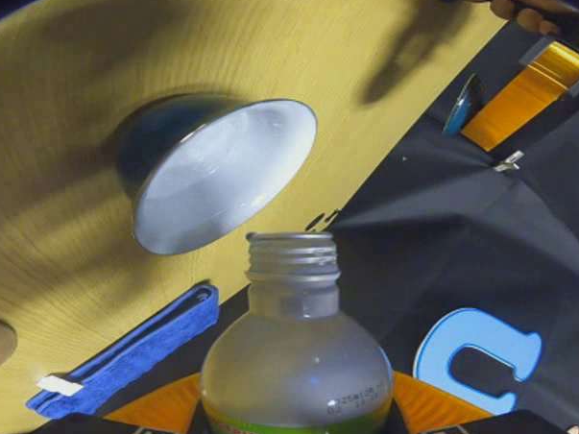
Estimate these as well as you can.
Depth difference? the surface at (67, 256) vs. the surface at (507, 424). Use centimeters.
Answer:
7.0 centimeters
